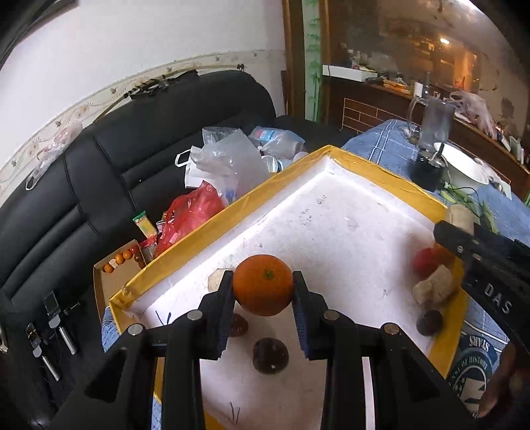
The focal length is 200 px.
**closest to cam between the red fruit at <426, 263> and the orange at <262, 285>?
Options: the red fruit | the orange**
the orange

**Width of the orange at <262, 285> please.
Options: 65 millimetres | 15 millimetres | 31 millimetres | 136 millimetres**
31 millimetres

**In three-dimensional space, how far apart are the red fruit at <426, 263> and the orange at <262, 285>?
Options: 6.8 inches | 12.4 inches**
6.8 inches

